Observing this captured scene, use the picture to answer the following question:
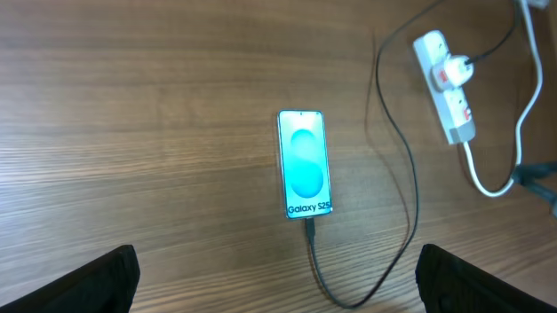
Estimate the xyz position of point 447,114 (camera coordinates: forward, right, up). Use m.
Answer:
(0.515, 0.304, 0.075)

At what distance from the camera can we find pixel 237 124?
373mm

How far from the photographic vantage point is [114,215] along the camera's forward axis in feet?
0.998

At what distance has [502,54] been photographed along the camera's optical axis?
0.642m

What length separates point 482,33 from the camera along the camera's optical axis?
62.1 cm

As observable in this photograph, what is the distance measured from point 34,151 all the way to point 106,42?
139 millimetres

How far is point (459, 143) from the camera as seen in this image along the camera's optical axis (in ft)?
1.779

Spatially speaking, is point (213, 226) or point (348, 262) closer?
point (213, 226)

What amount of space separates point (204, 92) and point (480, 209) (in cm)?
54.0

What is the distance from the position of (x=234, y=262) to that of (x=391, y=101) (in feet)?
1.170

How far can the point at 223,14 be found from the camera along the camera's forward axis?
38.5cm

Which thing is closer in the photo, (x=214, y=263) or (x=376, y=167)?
(x=214, y=263)

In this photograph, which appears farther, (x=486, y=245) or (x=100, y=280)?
(x=486, y=245)

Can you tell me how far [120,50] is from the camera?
32.8 centimetres

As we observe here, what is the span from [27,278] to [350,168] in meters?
0.394

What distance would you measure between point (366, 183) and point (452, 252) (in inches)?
8.64

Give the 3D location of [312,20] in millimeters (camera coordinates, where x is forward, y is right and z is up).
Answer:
(442, 52, 209)

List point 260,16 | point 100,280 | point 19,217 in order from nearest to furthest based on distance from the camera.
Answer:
point 100,280, point 19,217, point 260,16

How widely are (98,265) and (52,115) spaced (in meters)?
0.295

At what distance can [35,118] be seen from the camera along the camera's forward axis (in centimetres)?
28.8

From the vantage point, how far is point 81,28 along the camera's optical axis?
0.316 m

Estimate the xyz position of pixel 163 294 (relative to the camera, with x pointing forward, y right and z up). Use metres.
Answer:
(0.313, -0.126, -0.152)

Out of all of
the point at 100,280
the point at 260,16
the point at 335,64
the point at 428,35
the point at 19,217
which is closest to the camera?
the point at 100,280
